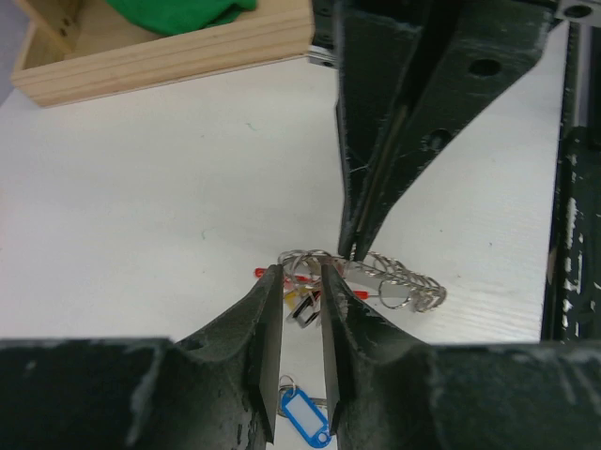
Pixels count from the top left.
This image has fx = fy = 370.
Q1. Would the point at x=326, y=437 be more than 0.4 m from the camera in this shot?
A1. No

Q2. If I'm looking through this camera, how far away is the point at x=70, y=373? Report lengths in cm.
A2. 3.2 cm

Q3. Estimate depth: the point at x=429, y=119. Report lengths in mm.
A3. 112 mm

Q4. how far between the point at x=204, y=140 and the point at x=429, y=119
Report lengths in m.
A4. 0.346 m

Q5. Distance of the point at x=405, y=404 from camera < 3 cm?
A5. No

